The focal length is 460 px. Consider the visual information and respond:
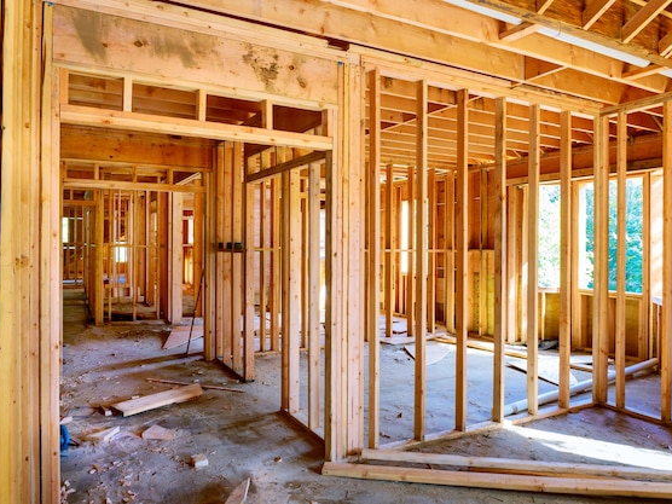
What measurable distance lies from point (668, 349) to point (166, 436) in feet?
14.8

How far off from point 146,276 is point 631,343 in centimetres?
1003

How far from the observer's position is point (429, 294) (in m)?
8.11

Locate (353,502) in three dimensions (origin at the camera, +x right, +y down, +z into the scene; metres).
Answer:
(0.11, 1.54, 2.82)

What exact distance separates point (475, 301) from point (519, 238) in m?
1.49

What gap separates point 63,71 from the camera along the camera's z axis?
2.48 m

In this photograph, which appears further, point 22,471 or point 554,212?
point 554,212

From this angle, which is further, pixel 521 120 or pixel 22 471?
pixel 521 120

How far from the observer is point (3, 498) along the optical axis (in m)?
1.89

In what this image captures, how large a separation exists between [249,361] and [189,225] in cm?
1108

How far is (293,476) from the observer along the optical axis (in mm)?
3142

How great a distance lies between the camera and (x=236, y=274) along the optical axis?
18.7ft

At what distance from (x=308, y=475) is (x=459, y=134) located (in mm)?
2889

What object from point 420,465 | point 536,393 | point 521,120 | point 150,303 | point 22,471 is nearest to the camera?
point 22,471

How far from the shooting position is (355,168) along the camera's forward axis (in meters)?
3.35

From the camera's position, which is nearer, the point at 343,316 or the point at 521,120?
the point at 343,316

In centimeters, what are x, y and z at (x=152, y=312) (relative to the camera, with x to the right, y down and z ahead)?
(-403, 133, 1022)

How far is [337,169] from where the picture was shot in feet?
10.8

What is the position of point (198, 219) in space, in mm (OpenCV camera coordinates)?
(-2806, -668, 9476)

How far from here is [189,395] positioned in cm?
467

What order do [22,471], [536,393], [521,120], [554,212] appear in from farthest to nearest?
[554,212]
[521,120]
[536,393]
[22,471]

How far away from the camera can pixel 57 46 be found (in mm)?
2424

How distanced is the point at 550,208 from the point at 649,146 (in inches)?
123
